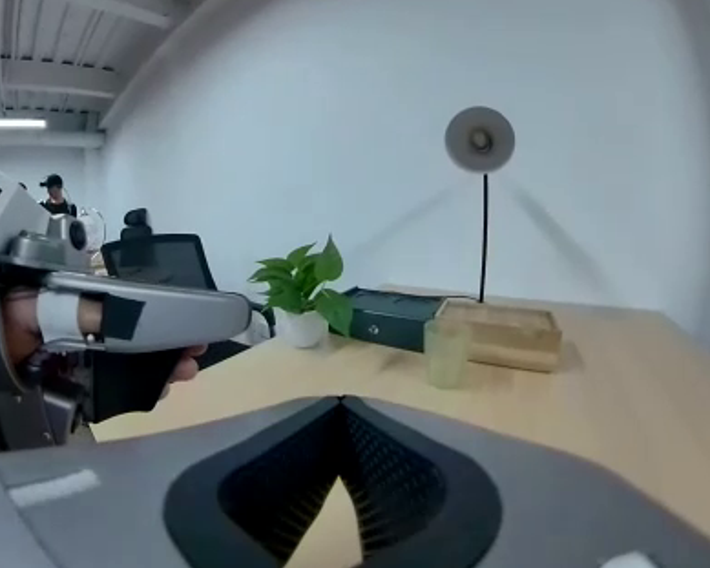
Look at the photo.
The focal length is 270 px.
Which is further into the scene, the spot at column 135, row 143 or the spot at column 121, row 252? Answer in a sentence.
The spot at column 135, row 143 sits farther back.
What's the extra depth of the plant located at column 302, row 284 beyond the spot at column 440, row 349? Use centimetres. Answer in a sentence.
It's 14.5 cm farther away.
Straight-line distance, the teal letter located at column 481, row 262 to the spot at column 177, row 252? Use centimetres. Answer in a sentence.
This image doesn't seem to have a teal letter in it.
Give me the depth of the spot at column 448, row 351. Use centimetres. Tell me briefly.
Depth: 39.5 cm.
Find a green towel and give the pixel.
The camera can't see the green towel from here.
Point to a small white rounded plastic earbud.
I can't spot any small white rounded plastic earbud.
